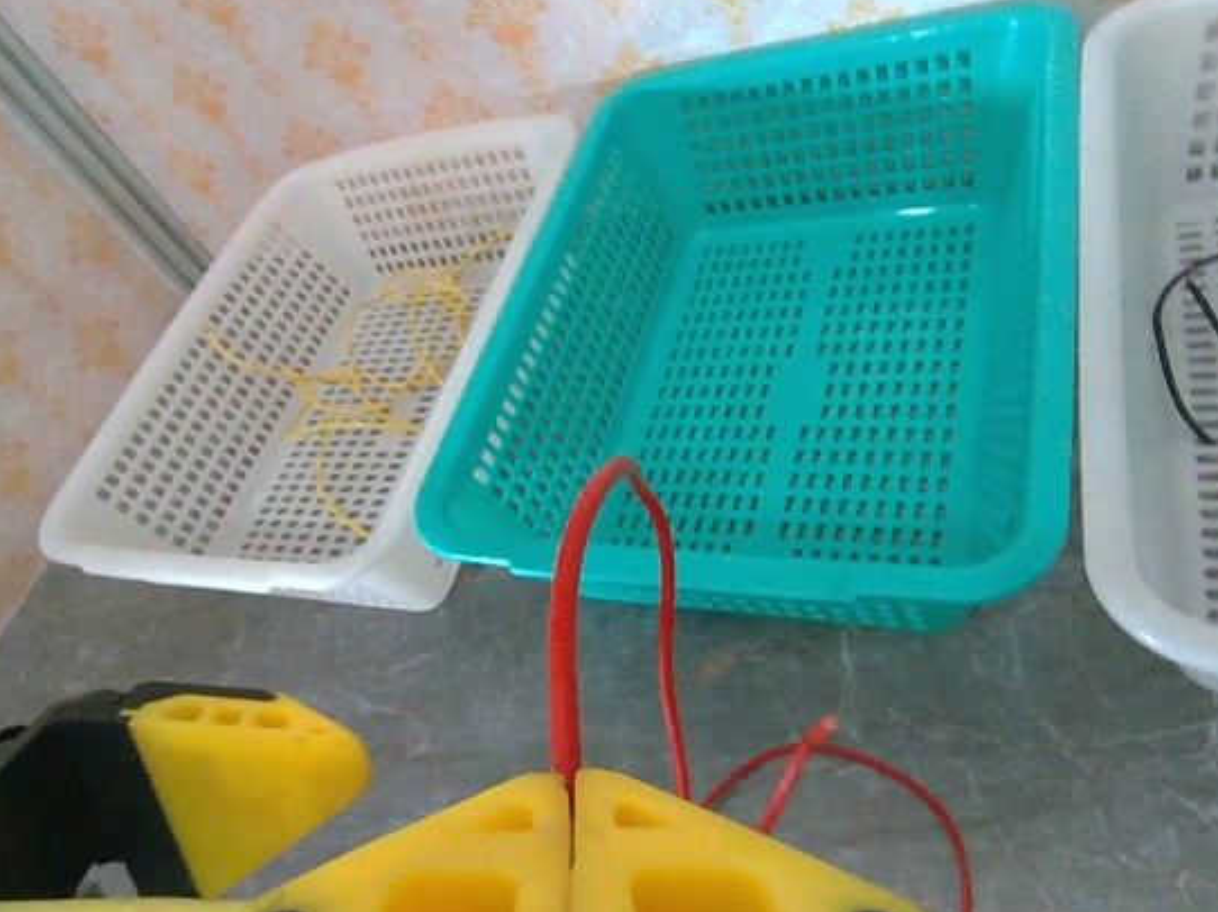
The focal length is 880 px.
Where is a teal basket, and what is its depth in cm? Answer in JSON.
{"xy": [796, 288], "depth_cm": 53.3}
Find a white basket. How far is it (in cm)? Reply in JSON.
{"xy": [192, 490], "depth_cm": 57.8}
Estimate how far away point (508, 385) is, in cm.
44.4
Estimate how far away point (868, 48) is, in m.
0.48
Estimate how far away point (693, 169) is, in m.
0.57
